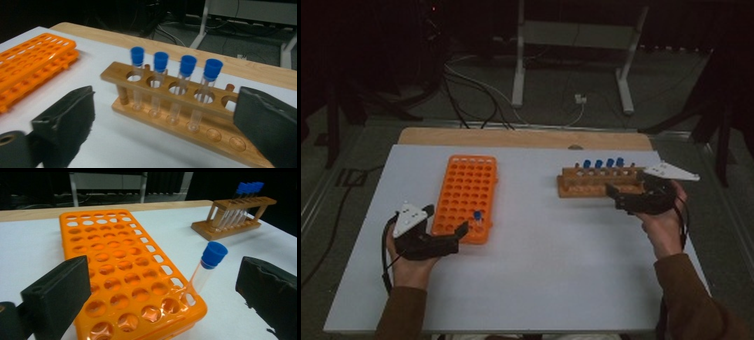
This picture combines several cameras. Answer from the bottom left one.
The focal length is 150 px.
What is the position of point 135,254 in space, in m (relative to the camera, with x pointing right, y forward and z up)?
(-0.018, 0.212, 0.002)

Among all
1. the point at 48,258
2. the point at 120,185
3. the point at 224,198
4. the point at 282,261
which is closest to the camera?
the point at 48,258

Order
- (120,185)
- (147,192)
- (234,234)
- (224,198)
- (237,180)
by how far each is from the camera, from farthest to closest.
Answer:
(147,192), (120,185), (224,198), (237,180), (234,234)

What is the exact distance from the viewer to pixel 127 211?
0.986ft

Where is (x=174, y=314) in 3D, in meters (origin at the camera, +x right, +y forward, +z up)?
(0.024, 0.145, -0.056)

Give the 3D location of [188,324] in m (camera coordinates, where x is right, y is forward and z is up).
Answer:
(0.039, 0.147, -0.066)

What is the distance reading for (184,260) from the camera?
29.0 cm

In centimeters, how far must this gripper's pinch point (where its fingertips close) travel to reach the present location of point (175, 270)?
8.4

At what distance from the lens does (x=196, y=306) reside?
15.6cm

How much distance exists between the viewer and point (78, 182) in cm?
148.8

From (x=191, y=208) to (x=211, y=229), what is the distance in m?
0.178

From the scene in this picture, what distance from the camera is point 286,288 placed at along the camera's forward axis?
60 mm

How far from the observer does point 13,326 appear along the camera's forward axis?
46 mm

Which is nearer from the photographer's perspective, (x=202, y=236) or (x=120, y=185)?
(x=202, y=236)

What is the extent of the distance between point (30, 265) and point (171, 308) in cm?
21.3

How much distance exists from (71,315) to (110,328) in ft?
0.228

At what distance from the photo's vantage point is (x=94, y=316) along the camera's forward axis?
5.26 inches

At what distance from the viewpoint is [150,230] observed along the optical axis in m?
0.356

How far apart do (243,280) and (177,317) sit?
79 millimetres

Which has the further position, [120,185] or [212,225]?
[120,185]

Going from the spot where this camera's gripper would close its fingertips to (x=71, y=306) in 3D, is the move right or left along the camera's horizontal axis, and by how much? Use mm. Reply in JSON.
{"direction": "left", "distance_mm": 44}

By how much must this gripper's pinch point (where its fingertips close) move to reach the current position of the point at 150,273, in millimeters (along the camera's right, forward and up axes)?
(-7, 71, -13)

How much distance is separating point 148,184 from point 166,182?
319 mm

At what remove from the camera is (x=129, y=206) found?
0.492m

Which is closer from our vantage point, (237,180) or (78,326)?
(78,326)

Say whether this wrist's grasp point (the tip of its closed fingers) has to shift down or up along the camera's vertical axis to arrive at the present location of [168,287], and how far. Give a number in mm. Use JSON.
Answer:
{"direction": "down", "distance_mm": 27}

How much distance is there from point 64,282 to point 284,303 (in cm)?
9.0
